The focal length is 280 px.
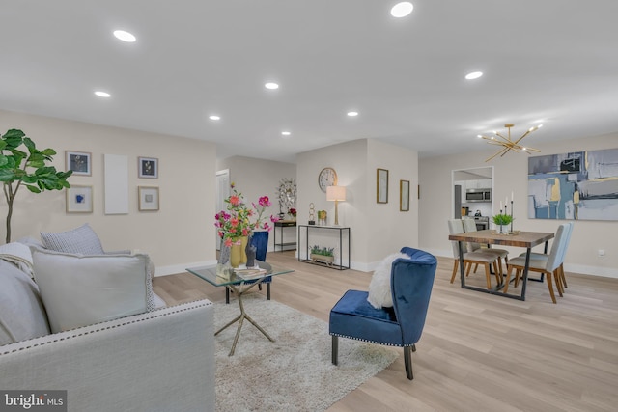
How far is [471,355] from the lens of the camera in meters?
2.18

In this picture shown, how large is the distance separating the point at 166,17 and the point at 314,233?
454 cm

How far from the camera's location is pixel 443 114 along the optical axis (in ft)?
12.0

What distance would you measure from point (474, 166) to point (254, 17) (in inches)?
228

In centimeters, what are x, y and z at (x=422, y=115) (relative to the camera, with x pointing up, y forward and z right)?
(121, 368, 151)

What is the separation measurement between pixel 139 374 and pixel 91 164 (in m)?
4.04

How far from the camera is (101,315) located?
1.12m

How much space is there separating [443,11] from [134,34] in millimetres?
2079

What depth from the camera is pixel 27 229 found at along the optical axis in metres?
3.62

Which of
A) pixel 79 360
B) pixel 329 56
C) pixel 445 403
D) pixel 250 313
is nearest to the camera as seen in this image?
pixel 79 360

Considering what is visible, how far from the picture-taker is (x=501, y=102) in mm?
3227

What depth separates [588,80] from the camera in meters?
2.64

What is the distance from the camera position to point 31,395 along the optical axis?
893 millimetres

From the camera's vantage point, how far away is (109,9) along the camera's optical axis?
170cm

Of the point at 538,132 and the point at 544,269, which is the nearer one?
the point at 544,269

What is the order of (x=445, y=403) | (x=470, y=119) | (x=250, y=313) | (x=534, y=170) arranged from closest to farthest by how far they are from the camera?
(x=445, y=403) → (x=250, y=313) → (x=470, y=119) → (x=534, y=170)

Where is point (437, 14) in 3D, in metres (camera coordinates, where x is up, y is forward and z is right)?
(1.21, 1.75, 0.81)

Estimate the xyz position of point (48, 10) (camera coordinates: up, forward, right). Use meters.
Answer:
(1.22, 1.72, -1.62)

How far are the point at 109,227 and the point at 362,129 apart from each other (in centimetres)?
416

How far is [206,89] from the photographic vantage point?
288 centimetres

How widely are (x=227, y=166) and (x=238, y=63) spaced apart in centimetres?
496

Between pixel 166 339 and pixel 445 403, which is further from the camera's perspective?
pixel 445 403

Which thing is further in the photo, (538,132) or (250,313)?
(538,132)
